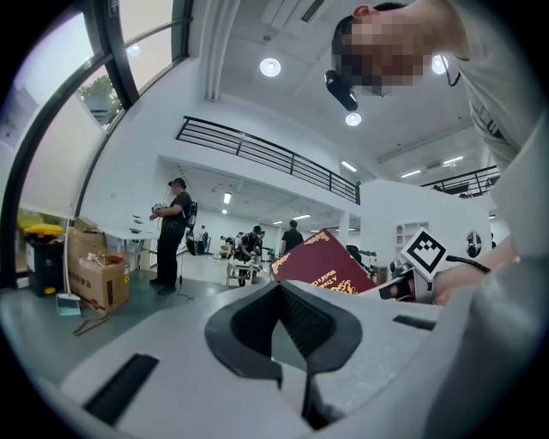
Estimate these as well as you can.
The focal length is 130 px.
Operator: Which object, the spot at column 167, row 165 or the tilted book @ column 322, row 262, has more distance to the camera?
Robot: the spot at column 167, row 165
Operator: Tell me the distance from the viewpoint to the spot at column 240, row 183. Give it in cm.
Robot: about 336 centimeters
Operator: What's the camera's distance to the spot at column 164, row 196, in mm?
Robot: about 2912 millimeters
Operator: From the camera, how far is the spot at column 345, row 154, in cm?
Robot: about 485 centimeters
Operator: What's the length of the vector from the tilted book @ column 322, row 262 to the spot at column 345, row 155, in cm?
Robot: about 616 centimeters
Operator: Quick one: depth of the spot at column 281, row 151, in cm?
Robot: about 361 centimeters
